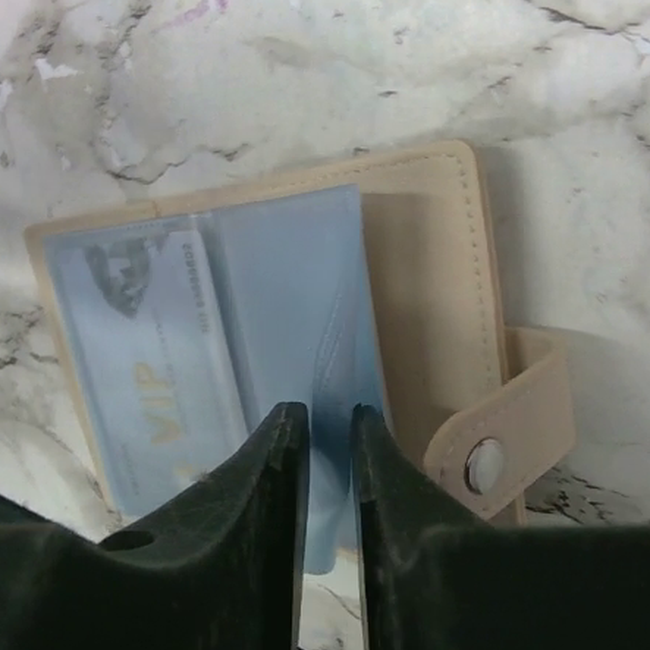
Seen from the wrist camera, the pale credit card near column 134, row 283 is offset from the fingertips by 0.059 m to the left.
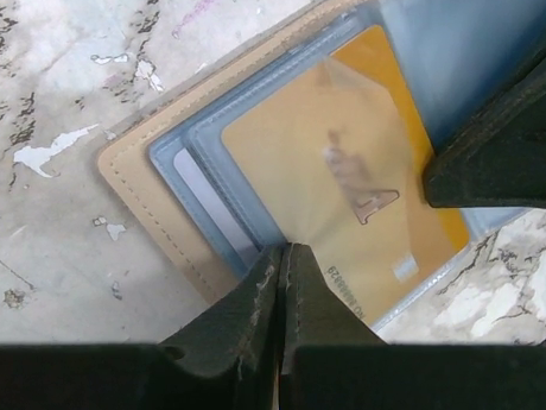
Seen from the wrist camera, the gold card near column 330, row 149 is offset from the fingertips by 0.013 m to the right.
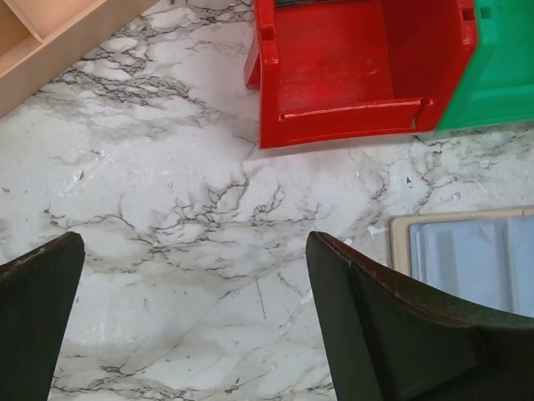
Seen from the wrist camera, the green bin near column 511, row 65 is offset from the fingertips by 0.233 m to the right.
